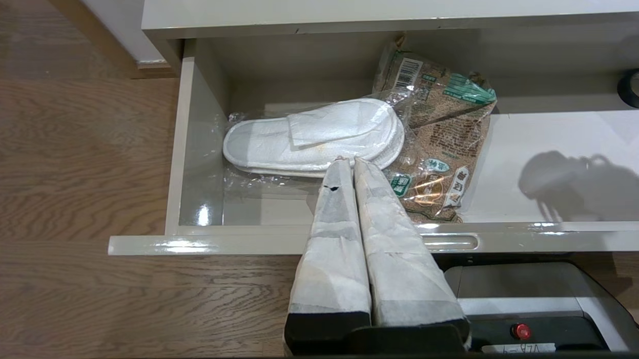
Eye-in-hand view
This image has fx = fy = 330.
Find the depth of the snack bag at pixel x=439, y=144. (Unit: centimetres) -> ~50.1 centimetres
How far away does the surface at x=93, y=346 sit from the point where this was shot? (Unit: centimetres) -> ~89.9 centimetres
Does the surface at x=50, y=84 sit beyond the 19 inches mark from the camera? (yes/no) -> yes
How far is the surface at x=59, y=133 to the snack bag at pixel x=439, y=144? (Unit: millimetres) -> ~1106 millimetres
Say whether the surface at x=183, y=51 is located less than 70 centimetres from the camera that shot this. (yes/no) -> yes
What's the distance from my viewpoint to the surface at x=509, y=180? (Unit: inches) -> ~19.9 inches
